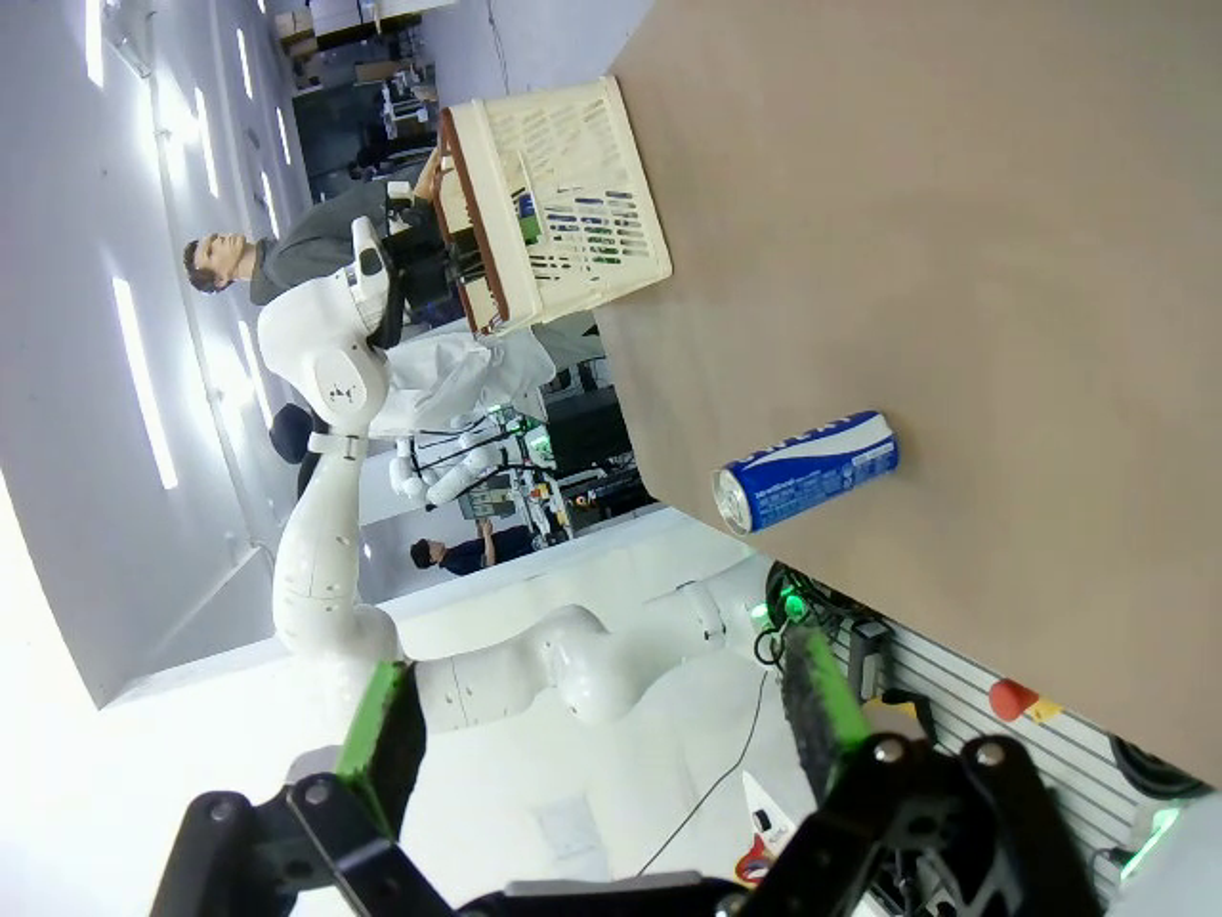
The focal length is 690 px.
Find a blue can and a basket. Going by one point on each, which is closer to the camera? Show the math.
Blue can: at (816, 467), depth ≈ 46.2 cm
Basket: at (541, 167), depth ≈ 70.2 cm
Compare the depths: 46.2 < 70.2
Closer: blue can
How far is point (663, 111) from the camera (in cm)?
64.7
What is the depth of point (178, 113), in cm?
372.4
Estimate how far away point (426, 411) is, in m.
1.914
